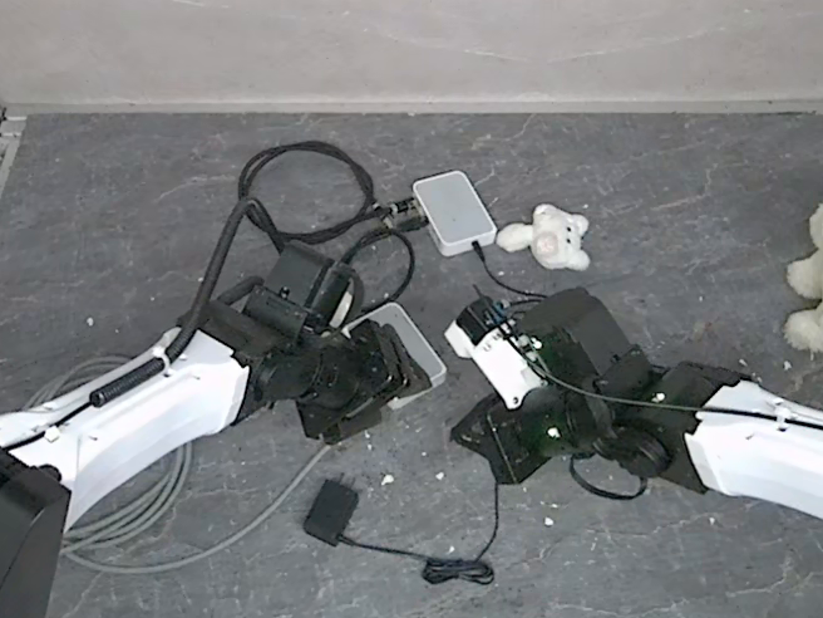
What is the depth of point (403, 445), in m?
0.932
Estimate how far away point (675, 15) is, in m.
1.160
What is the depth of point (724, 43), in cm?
119.1
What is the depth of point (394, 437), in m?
0.940
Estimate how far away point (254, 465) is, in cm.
91.9
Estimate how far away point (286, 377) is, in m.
0.672
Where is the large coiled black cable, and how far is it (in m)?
(275, 151), 1.187 m
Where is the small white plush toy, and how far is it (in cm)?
(552, 236), 105.2 cm
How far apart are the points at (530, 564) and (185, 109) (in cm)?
73.3
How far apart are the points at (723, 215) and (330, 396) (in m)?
0.607
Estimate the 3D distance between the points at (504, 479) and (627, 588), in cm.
20.1
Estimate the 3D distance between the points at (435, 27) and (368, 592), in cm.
67.4
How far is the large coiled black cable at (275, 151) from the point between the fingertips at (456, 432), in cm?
47.9
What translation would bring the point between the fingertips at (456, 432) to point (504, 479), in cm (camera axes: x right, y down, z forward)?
3.3, 1.2, -9.9
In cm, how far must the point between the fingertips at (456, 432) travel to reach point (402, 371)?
11.3
